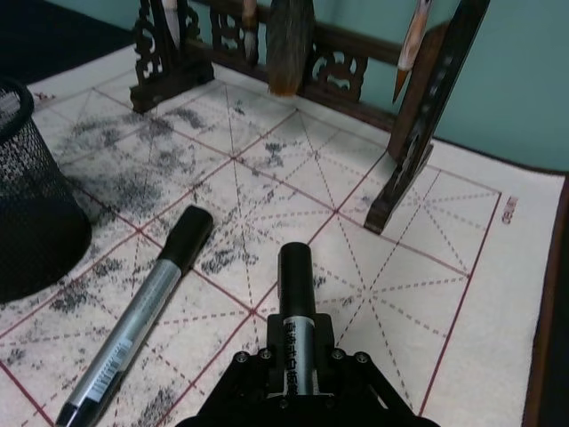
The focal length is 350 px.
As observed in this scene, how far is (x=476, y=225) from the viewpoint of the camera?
24.9 cm

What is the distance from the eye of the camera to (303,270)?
0.172m

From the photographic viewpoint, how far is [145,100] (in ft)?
1.079

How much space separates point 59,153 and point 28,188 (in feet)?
0.438

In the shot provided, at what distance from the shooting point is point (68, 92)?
35.3 centimetres

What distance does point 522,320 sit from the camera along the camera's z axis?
0.198 meters

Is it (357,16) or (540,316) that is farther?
(357,16)

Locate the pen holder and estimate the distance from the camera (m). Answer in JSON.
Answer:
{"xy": [27, 223], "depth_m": 0.174}

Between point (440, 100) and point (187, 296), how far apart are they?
184 mm

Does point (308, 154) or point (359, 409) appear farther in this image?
point (308, 154)

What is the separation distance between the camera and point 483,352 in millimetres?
184

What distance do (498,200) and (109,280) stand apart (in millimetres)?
280

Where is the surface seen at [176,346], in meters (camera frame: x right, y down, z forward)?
(-0.055, 0.069, 0.181)

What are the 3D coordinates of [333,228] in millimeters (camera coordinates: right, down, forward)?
(36, 10, 241)

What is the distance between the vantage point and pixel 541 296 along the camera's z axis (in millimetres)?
209

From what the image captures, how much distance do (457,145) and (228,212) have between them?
0.721 feet

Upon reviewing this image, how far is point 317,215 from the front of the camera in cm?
24.9

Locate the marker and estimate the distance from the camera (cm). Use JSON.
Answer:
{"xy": [295, 283], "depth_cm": 16.8}

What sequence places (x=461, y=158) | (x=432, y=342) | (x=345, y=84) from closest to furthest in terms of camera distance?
(x=432, y=342) → (x=345, y=84) → (x=461, y=158)
